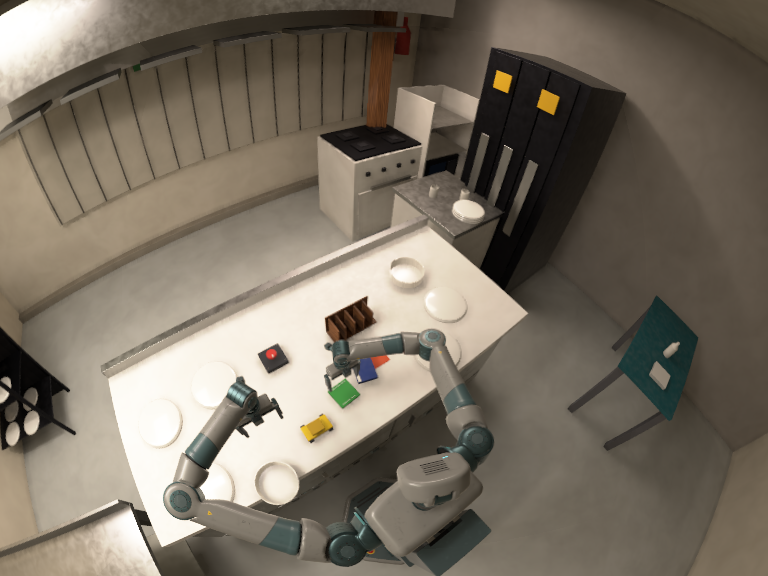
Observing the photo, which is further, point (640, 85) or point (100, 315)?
point (100, 315)

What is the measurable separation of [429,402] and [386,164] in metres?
2.21

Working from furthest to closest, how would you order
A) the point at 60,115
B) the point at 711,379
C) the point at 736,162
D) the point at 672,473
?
1. the point at 711,379
2. the point at 672,473
3. the point at 60,115
4. the point at 736,162

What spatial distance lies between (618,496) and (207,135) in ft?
16.63

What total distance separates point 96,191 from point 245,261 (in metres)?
1.81

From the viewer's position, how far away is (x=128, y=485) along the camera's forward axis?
167.6 centimetres

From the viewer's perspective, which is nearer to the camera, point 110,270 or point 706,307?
point 706,307

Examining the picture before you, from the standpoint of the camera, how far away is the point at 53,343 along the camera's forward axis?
227.1 centimetres

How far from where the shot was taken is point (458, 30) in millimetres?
3043

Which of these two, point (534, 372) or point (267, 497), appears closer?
point (267, 497)

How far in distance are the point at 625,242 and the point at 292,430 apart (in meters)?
3.30

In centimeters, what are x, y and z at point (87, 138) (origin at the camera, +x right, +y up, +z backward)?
(-271.2, 136.7, -197.6)

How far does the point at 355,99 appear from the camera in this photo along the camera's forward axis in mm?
3655

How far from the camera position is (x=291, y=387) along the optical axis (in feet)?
4.90

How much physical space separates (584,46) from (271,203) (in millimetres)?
3885

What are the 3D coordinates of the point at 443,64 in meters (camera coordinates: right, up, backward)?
(0.744, 2.796, -3.489)

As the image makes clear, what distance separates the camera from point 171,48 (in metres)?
1.76

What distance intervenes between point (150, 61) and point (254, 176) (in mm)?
2186

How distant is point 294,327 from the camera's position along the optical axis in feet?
5.63

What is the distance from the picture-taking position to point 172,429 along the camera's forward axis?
124.2cm

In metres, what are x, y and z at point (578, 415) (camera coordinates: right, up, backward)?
(1.679, -1.100, -2.402)

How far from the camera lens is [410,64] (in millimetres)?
3804

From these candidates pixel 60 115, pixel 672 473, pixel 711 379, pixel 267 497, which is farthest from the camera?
pixel 711 379
